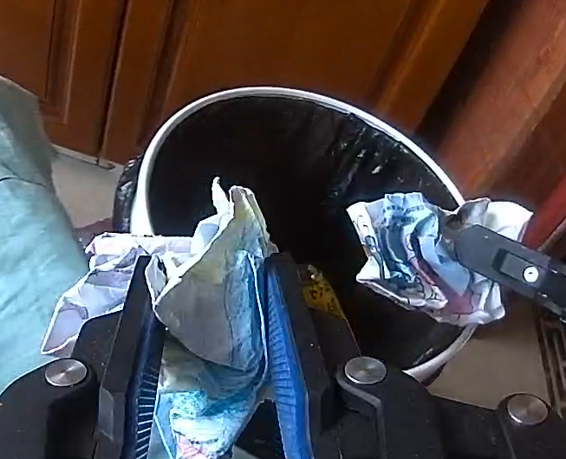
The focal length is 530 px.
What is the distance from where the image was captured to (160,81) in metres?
0.67

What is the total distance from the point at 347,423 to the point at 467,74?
827 millimetres

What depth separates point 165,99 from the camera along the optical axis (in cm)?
68.6

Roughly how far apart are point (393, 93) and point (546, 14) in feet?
0.80

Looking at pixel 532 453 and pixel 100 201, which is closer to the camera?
pixel 532 453

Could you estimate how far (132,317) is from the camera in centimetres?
9.7

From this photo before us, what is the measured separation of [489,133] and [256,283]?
69.2 cm

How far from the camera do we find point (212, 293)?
4.50 inches

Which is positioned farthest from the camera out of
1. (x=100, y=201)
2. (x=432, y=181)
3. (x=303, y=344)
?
(x=100, y=201)

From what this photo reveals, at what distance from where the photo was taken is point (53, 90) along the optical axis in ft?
2.19

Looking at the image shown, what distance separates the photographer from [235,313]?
0.12m

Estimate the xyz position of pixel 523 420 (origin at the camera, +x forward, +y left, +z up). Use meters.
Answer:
(0.073, -0.037, -0.030)

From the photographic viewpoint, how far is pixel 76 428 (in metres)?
0.07

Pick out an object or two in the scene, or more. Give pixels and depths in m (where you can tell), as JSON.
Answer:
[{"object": "crumpled pale paper wad", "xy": [216, 313], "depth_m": 0.114}, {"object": "black liner", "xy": [294, 106]}]

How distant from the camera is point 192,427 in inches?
4.54

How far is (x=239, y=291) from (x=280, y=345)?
26 millimetres

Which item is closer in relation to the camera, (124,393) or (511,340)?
(124,393)

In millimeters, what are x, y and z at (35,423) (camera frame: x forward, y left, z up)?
(66, 33, -28)
